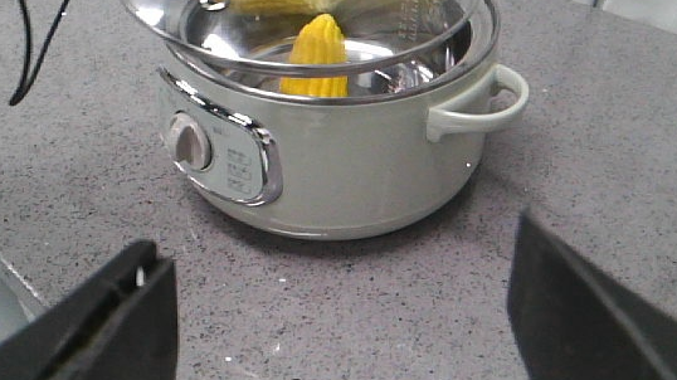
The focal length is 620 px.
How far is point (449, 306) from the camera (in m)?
0.398
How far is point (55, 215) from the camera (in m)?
0.457
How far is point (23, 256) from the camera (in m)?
0.428
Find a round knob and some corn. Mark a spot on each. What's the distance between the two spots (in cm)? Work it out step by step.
Round knob: at (186, 142), depth: about 39.2 cm
Corn: at (321, 42), depth: about 48.4 cm
Offset in the image plane: about 11.2 cm
Depth offset = 48.4 - 39.2 = 9.2 cm
Total distance = sqrt(offset in the image plane^2 + depth offset^2) = sqrt(11.2^2 + 9.2^2) = 14.5 cm
